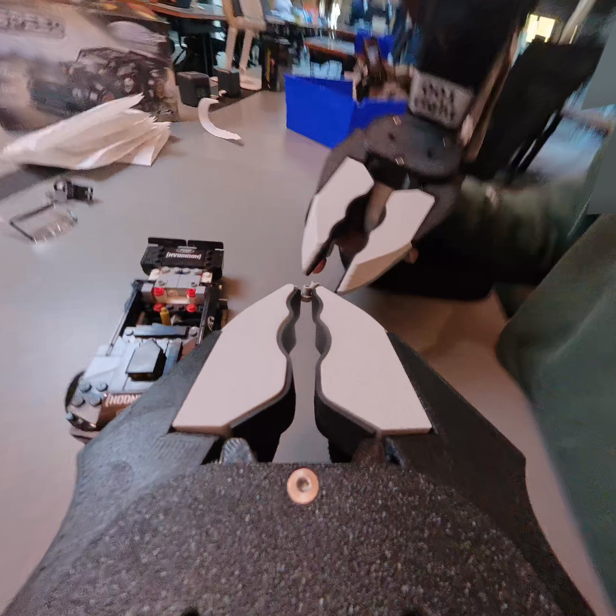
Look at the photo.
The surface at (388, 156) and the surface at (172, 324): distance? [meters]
roughly 0.200 m

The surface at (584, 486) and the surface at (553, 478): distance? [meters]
roughly 0.018 m

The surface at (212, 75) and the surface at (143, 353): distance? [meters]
roughly 4.557 m

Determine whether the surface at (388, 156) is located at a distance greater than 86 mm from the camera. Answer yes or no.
Yes.

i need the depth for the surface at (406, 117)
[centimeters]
Estimated at 19.6 cm.

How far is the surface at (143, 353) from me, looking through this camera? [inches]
Close to 6.0 in.

